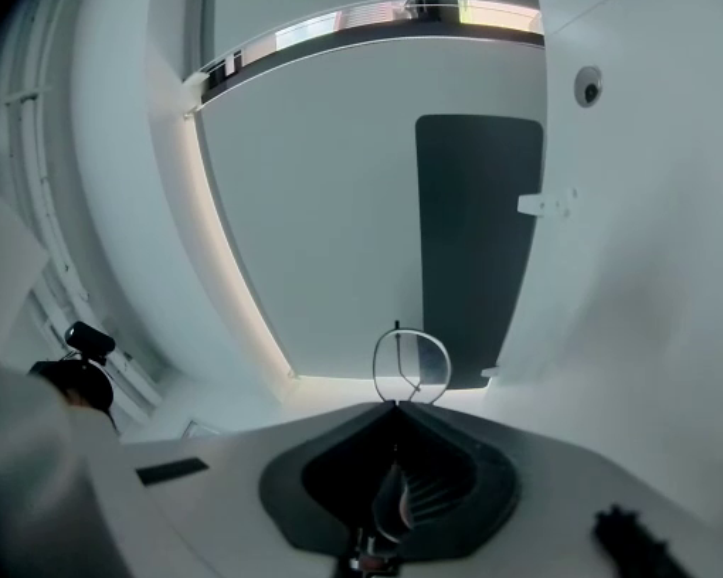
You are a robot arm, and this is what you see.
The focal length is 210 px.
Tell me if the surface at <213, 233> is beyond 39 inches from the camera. Nope
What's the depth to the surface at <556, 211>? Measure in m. 0.29 meters
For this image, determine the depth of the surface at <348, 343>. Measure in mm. 933 millimeters
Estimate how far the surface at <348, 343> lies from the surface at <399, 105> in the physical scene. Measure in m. 0.87 meters
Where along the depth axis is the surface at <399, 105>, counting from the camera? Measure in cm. 44 centimeters
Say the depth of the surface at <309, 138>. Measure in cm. 53 centimeters
